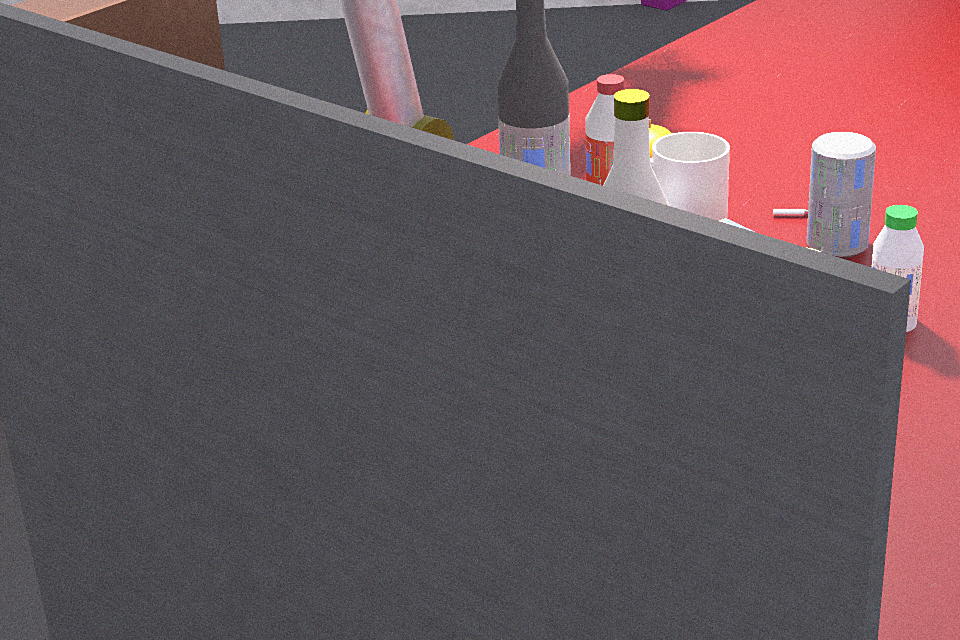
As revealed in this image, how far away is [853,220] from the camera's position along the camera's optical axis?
1.76m

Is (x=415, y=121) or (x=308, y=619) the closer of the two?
(x=308, y=619)

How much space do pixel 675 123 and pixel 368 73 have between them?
519 mm

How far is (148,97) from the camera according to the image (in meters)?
1.28

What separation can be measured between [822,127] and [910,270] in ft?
1.72

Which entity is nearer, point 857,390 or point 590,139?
point 857,390

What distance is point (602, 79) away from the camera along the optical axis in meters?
1.85

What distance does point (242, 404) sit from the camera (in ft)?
4.50

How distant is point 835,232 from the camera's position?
176.7cm

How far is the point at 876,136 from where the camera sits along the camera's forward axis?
2063 millimetres

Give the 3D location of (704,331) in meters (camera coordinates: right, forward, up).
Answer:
(0.135, 0.997, -0.007)

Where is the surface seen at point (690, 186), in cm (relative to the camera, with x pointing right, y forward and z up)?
(23.0, 181.5, 14.6)

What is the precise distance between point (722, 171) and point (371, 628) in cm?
70.6

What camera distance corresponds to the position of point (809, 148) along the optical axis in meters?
2.04

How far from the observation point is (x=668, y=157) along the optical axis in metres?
1.88

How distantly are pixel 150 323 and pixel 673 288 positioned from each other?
1.886ft

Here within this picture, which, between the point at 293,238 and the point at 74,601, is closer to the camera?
the point at 293,238
